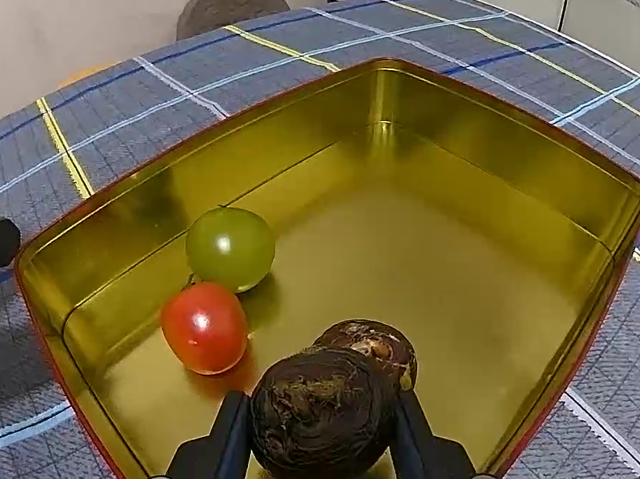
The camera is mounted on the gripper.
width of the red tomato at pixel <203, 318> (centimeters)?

3.0 cm.

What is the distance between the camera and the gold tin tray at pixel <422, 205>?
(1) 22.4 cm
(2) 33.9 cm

(1) 22.4 cm

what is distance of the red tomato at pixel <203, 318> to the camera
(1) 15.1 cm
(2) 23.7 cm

(1) 15.1 cm

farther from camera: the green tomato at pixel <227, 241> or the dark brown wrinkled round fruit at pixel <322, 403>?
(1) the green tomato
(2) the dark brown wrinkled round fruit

(1) the green tomato

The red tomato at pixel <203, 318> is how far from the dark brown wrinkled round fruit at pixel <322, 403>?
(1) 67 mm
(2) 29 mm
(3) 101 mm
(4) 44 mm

(1) 67 mm

